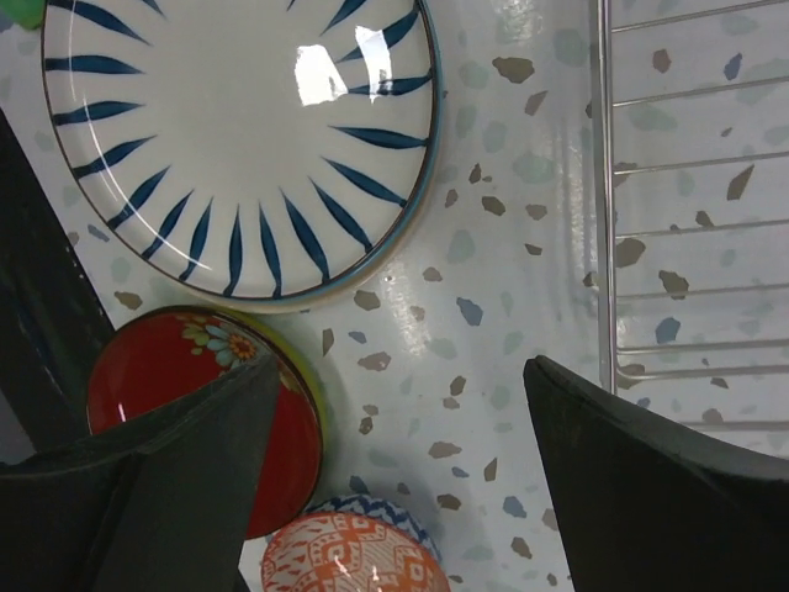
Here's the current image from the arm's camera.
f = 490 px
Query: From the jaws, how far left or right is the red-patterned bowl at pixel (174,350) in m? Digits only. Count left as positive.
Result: 0.140
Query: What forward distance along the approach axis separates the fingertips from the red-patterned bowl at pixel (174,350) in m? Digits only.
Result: 0.086
